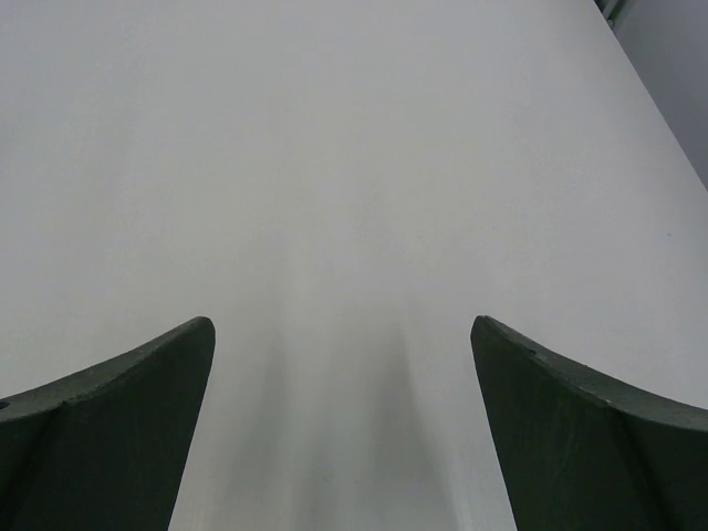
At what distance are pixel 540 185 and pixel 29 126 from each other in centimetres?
34.1

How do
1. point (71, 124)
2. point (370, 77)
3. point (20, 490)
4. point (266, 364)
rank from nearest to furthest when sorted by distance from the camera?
point (20, 490)
point (266, 364)
point (71, 124)
point (370, 77)

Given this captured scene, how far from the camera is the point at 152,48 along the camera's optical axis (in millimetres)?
334

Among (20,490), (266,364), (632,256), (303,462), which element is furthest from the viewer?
(632,256)

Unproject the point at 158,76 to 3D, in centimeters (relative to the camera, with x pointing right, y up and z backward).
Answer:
(-14.4, 14.2, -31.7)

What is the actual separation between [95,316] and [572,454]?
0.219 m

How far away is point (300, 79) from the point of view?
32.6 cm

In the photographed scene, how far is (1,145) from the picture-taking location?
274 millimetres

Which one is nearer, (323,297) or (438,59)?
(323,297)

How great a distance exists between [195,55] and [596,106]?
1.030 ft

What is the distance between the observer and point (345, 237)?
0.255 m

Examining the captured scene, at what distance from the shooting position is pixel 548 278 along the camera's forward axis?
0.820 ft

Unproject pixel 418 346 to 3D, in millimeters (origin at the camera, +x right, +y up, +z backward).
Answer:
(33, -40, -224)

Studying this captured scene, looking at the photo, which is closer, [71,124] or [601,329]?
[601,329]

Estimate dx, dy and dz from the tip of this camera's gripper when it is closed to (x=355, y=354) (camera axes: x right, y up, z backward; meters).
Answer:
(0.005, -0.023, -0.071)

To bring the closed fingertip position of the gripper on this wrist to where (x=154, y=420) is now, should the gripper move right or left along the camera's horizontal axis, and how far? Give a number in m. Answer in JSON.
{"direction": "left", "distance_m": 0.045}

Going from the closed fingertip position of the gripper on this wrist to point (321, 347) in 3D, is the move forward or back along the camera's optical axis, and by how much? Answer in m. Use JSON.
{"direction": "forward", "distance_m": 0.071}

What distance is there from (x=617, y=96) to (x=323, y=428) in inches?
13.35

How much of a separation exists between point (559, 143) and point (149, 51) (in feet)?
1.037

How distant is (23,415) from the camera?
70 mm

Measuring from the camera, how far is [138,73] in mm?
317

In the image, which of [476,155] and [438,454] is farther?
[476,155]

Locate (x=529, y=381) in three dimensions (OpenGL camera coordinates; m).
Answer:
(0.043, -0.028, -0.107)

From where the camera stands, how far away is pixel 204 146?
284mm

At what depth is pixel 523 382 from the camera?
0.359 ft

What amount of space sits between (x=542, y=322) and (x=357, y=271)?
105 millimetres

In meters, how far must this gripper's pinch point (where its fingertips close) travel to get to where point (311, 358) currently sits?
0.074
